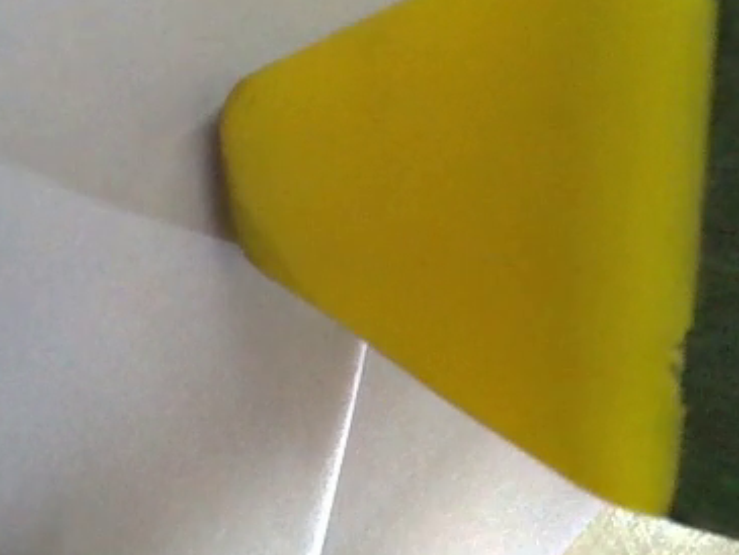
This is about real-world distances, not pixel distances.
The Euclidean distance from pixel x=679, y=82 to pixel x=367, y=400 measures 5 centimetres.
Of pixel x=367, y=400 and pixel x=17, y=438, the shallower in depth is pixel x=17, y=438.
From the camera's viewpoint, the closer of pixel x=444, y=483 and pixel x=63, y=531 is pixel x=63, y=531.
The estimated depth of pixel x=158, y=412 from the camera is 7 centimetres.
